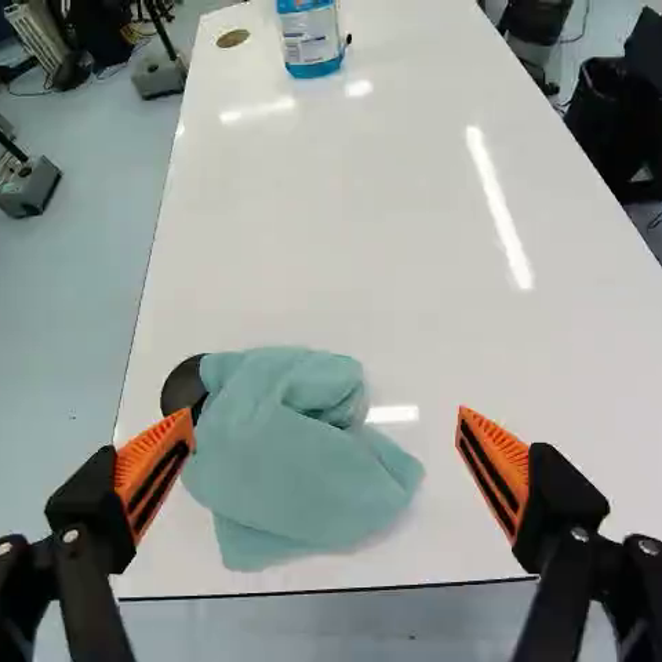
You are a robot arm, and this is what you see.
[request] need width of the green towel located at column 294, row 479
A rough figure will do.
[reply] My estimate is 17 centimeters.
